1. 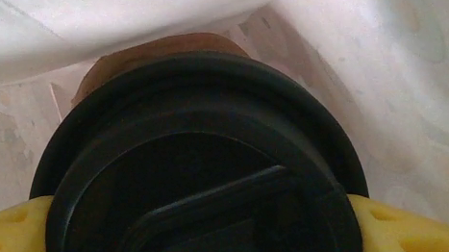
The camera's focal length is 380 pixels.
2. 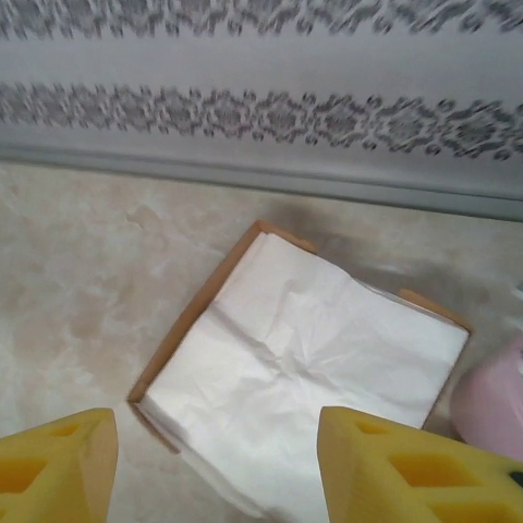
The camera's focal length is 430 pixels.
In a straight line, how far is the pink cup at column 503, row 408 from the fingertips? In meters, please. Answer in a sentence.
The separation between the fingertips and the pink cup at column 503, row 408 measures 0.231 metres.
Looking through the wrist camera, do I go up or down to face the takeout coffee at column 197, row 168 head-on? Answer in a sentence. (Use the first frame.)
Seen from the hand camera, aiming at the takeout coffee at column 197, row 168 calls for a shift up.
